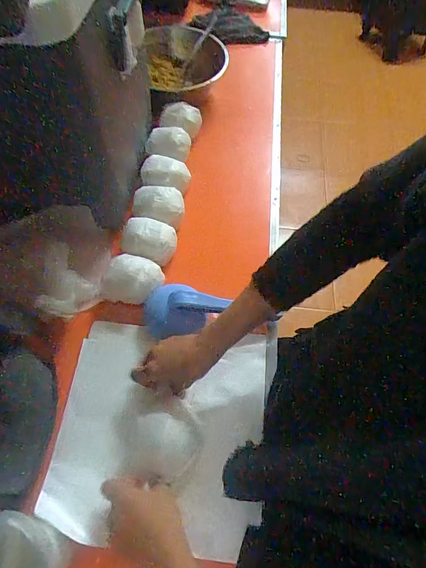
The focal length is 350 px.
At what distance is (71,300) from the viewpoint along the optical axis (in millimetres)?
522

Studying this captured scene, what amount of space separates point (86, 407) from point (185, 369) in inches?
5.78

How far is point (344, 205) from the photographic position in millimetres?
329

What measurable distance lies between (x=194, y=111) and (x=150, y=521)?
681 mm

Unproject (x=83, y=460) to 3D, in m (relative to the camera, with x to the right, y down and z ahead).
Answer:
(-0.166, 0.225, 0.441)

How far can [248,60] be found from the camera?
866mm

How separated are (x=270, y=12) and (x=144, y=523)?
119.5cm

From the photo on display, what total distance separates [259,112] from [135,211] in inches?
19.53

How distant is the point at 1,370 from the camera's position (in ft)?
1.507

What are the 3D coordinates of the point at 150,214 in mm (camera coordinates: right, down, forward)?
(-106, -118, 585)

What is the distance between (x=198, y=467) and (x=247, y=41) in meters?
0.995

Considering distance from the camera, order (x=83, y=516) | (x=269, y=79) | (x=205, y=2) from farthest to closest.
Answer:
(x=205, y=2), (x=269, y=79), (x=83, y=516)

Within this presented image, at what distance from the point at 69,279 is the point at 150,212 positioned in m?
0.170

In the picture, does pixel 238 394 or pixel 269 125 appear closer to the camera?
pixel 238 394

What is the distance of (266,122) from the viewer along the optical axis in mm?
921

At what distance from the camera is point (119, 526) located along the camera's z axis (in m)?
0.367

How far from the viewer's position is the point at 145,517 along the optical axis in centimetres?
38.0

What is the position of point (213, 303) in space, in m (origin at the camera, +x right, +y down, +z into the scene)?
(0.000, 0.029, 0.495)

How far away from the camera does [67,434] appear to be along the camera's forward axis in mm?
458

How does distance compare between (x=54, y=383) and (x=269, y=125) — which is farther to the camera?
(x=269, y=125)

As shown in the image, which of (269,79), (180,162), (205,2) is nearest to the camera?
(180,162)

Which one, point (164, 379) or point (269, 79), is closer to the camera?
point (164, 379)

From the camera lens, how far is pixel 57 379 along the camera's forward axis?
0.489 meters
